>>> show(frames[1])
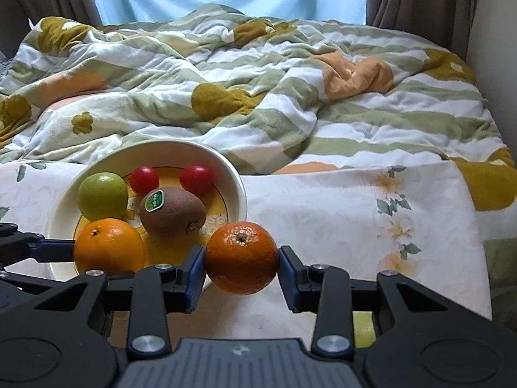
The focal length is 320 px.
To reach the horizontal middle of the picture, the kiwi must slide right.
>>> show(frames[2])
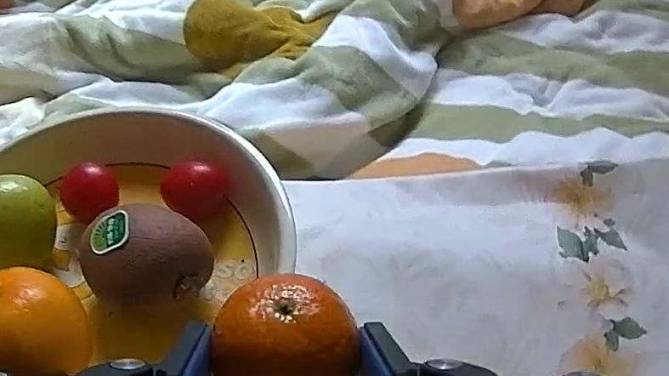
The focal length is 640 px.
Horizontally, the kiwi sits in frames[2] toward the left.
